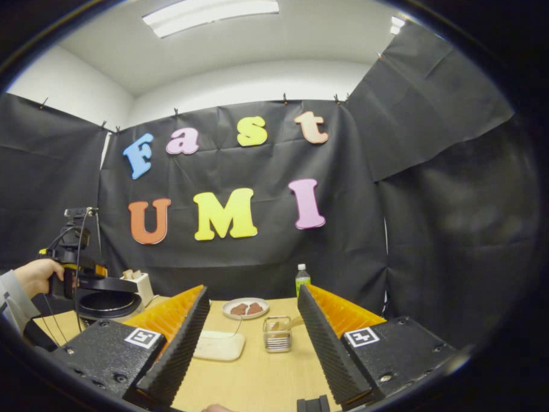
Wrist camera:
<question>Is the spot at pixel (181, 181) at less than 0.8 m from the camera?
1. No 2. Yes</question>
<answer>1</answer>
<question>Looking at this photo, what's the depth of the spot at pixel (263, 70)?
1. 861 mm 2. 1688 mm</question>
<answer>2</answer>
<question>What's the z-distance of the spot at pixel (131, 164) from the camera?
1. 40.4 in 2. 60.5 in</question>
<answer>1</answer>
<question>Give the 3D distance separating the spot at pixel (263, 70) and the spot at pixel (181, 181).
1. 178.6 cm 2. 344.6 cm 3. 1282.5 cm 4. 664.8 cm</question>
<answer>1</answer>
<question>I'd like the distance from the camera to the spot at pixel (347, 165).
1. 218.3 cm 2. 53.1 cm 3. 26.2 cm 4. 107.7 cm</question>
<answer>4</answer>
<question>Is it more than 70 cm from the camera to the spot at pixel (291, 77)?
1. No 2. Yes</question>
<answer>2</answer>
